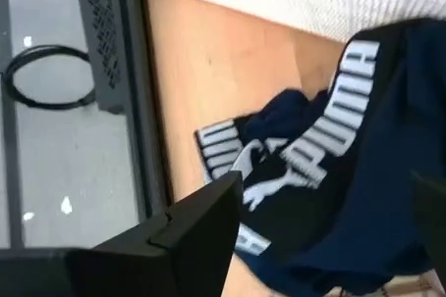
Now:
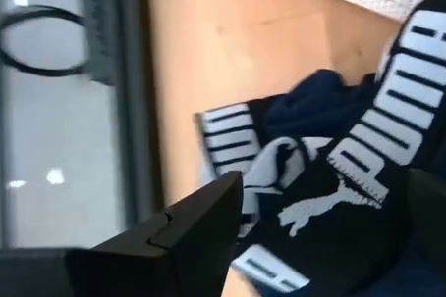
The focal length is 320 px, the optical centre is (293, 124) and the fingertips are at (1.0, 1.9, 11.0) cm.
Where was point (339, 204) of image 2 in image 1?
[285, 186]
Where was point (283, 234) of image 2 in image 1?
[245, 210]
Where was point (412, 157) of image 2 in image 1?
[347, 149]
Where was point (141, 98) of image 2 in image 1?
[150, 124]
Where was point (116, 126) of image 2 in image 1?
[128, 151]
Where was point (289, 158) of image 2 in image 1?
[261, 158]
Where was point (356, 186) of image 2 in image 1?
[300, 173]
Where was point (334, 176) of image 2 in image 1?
[283, 166]
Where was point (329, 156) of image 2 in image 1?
[283, 152]
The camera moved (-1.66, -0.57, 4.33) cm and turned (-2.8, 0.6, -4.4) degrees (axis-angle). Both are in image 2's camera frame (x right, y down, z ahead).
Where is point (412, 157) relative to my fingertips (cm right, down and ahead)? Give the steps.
In image 1: (347, 149)
Lens distortion: small
With the camera's turn undone = (347, 149) rotated by (2.8, -0.6, 4.4) degrees = (342, 137)
Shift in x = 342 - 412 = -70 px
Pixels from centre = 342 - 293 = 49 px
Depth = (focal length × move right - pixels from centre × move ahead) / shift = (320 × (-1.66) - 49 × 4.33) / (-70) = (-531.2 - 212.17) / (-70) = -743.37 / (-70) = 10.6 cm
Right of the camera = (x - centre x) × depth / focal length = (412 - 293) × 10.6 / 320 = 3.9 cm
Down from the camera = (y - centre y) × depth / focal length = (157 - 124) × 10.6 / 320 = 1.1 cm
Offset = (right, down, depth) - fingertips = (3.9, 1.1, 10.6) - (1.0, 1.9, 11.0) = (2.9, -0.8, -0.4) cm
Would the fingertips close on that exact spot? maybe
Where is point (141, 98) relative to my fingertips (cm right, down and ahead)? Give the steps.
In image 1: (150, 124)
Lens distortion: small
With the camera's turn undone = (150, 124) rotated by (2.8, -0.6, 4.4) degrees = (147, 97)
Shift in x = 147 - 141 = 6 px, too small to triangulate
Estimated depth ≈ 19.1 cm
Right of the camera = (x - centre x) × depth / focal length = (141 - 293) × 19.1 / 320 = -9.1 cm
Down from the camera = (y - centre y) × depth / focal length = (98 - 124) × 19.1 / 320 = -1.6 cm
Offset = (right, down, depth) - fingertips = (-9.1, -1.6, 19.1) - (1.0, 1.9, 11.0) = (-10.1, -3.5, 8.1) cm
Would the fingertips close on that exact spot? no
